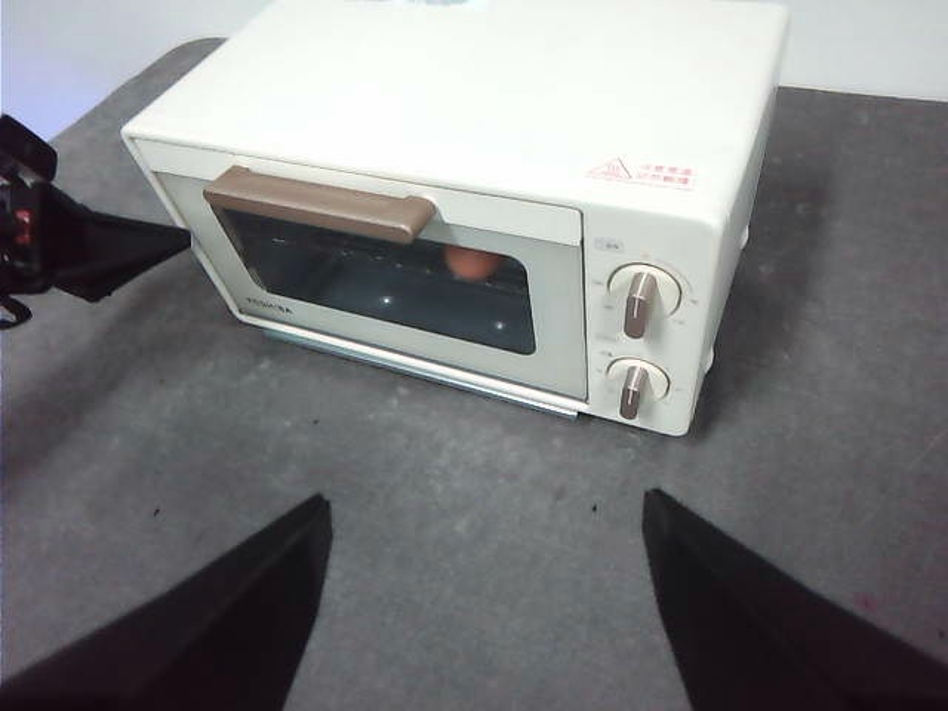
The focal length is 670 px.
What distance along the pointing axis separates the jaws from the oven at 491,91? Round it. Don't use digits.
Twelve inches.

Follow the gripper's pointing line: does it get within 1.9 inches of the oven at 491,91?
No.

